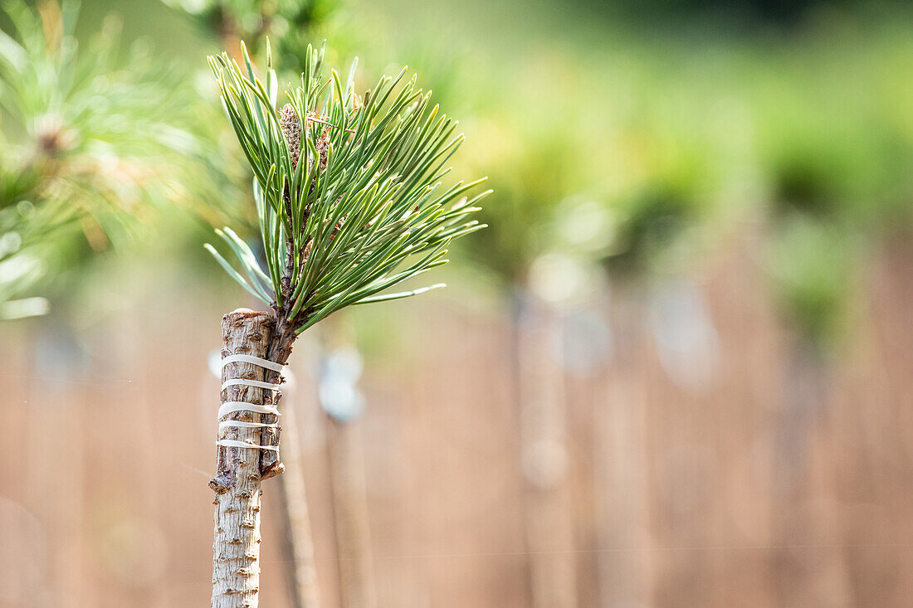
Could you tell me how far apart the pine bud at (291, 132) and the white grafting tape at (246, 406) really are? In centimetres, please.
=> Best guess: 9.1 cm.
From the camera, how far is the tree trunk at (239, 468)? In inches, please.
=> 13.5 in from the camera.
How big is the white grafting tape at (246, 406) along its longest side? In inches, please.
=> 1.1 in.
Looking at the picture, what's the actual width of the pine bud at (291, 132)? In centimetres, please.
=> roughly 0.6 cm
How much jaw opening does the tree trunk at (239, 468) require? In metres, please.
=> 0.013 m wide.
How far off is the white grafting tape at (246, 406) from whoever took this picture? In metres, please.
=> Somewhere near 0.344 m.
